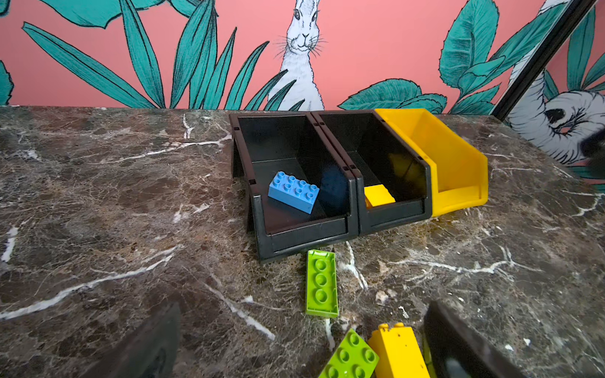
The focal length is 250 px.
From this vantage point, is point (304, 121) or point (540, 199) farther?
point (540, 199)

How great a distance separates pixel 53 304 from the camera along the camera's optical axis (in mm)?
221

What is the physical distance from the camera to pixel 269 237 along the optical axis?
254mm

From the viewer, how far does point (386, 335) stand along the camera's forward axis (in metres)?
0.228

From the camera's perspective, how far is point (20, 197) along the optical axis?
278 mm

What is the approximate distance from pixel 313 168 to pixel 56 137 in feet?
1.209

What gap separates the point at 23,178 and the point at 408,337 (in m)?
0.454

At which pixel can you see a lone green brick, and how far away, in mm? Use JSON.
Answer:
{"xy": [322, 283], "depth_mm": 274}

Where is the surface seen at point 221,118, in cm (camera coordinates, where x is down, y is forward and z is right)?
(-12.1, 45.1, -15.0)

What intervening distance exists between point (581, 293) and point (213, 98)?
2.113 feet

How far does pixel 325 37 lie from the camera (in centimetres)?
48.0

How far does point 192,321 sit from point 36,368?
4.27 inches

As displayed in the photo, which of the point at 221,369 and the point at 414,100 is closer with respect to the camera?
the point at 221,369

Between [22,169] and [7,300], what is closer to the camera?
[7,300]

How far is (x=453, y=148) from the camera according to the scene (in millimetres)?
417

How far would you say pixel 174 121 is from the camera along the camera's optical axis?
421 millimetres

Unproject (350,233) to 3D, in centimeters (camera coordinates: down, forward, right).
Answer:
(4.7, 29.2, 5.4)

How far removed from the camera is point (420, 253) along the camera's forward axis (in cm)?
33.7
